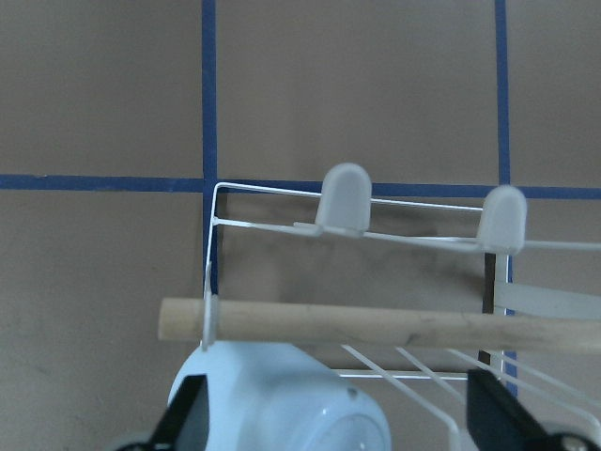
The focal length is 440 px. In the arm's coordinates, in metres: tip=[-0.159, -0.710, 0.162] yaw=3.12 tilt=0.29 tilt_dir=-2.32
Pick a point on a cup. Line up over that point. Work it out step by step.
Cup: pixel (282, 404)
Going straight down, the gripper lands at: (310, 360)
Offset right in the image ≈ -0.017 m
Offset up in the image ≈ -0.013 m
Image right, in the arm's axes = (cos(yaw), sin(yaw)) = (cos(3.12), sin(3.12)) = (-1.000, 0.022)
Image up, in the arm's axes = (-sin(yaw), cos(yaw)) = (-0.022, -1.000)
Move = offset right · image right + offset up · image up = -0.017 · (-1.000, 0.022) + (-0.013) · (-0.022, -1.000) = (0.017, 0.013) m
Target = tip + move = (-0.159, -0.710) + (0.017, 0.013) = (-0.142, -0.697) m
Distance to move = √(0.017² + 0.013²) = 0.021 m
Lined up before the move (within 0.02 m)? 0.021 ≥ 0.02, so no
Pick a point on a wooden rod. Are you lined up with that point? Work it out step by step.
Wooden rod: pixel (376, 324)
Going straight down, the gripper lands at: (310, 360)
Offset right in the image ≈ 0.012 m
Offset up in the image ≈ 0.022 m
Image right, in the arm's axes = (cos(yaw), sin(yaw)) = (cos(3.12), sin(3.12)) = (-1.000, 0.022)
Image up, in the arm's axes = (-sin(yaw), cos(yaw)) = (-0.022, -1.000)
Move = offset right · image right + offset up · image up = 0.012 · (-1.000, 0.022) + 0.022 · (-0.022, -1.000) = (-0.012, -0.022) m
Target = tip + move = (-0.159, -0.710) + (-0.012, -0.022) = (-0.171, -0.732) m
Distance to move = √((-0.012)² + (-0.022)²) = 0.025 m
Lined up (within 0.02 m)? 0.025 ≥ 0.02, so no
